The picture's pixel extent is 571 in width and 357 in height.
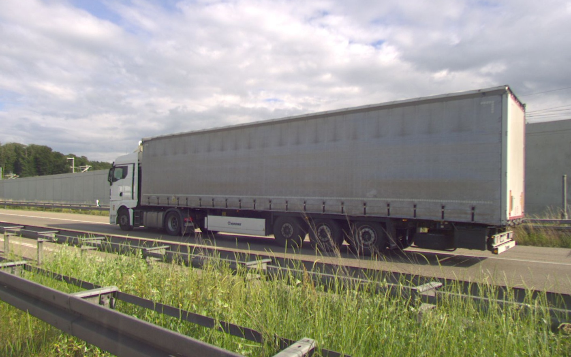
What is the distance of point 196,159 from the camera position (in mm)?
14944

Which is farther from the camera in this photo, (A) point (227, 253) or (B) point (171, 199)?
(B) point (171, 199)

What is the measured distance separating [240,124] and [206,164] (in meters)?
2.09

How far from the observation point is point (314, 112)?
12025 mm

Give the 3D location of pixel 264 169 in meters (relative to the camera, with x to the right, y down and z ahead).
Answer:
(-0.69, -0.28, 13.00)

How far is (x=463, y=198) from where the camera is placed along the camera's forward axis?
31.5 ft

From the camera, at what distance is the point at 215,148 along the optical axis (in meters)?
14.4

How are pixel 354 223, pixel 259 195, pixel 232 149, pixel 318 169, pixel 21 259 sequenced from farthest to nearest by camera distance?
pixel 232 149 > pixel 259 195 > pixel 318 169 > pixel 21 259 > pixel 354 223

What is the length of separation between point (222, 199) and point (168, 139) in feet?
13.8

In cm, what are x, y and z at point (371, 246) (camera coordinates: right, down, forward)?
(269, 208, 1303)

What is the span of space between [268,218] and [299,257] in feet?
10.4

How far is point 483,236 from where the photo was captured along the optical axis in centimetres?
1115

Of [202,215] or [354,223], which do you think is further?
[202,215]

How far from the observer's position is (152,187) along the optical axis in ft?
54.6

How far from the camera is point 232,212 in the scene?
634 inches

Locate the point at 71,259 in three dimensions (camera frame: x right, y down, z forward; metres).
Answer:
(-5.16, 1.88, 9.23)

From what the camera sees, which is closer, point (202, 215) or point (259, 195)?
point (259, 195)

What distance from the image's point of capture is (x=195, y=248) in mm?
11971

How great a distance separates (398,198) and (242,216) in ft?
20.5

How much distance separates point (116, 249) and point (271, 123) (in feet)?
25.1

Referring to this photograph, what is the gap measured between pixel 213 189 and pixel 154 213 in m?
3.92

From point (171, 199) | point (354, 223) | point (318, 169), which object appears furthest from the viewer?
point (171, 199)

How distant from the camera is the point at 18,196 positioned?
56.3m
